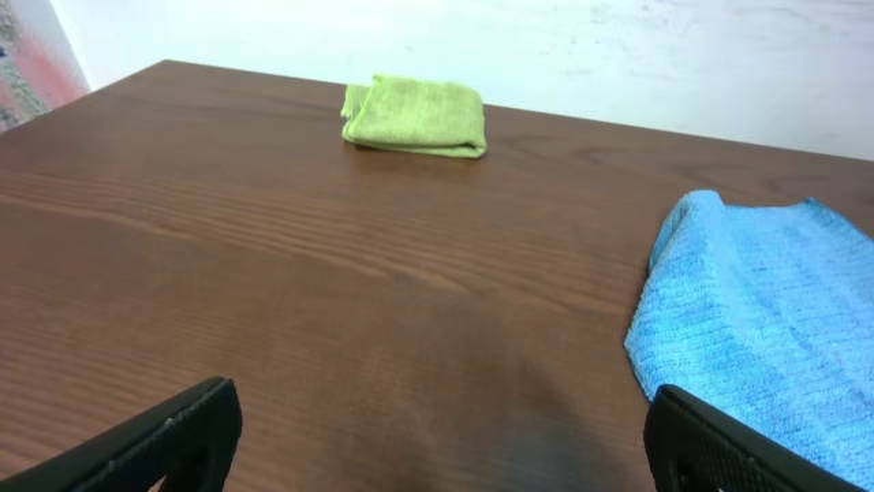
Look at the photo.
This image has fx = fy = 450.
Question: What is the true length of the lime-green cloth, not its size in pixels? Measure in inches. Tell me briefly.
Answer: I'd say 6.2 inches.

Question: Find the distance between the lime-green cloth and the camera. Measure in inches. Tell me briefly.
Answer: Its depth is about 18.6 inches.

